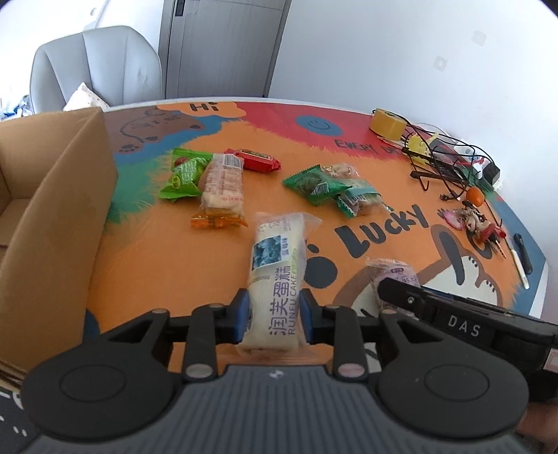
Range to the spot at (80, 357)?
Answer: It's 52 millimetres away.
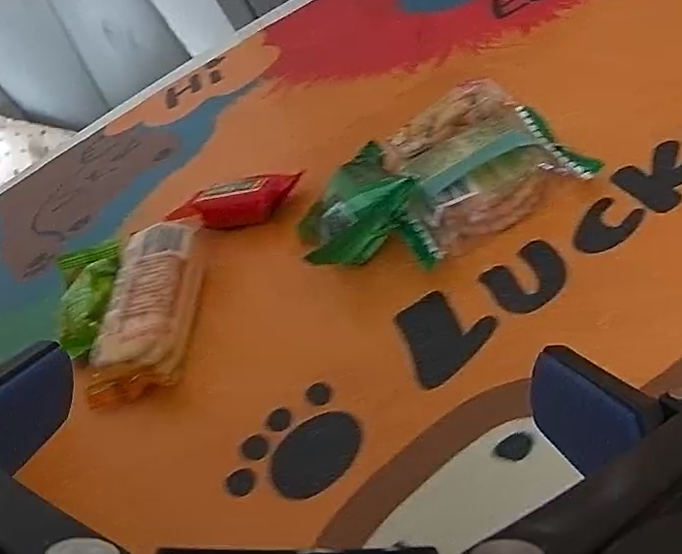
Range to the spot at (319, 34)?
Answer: It's 497 millimetres away.
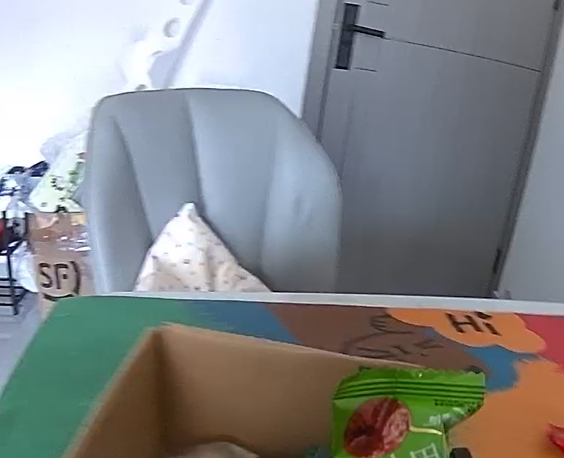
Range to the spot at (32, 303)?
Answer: It's 1960 millimetres away.
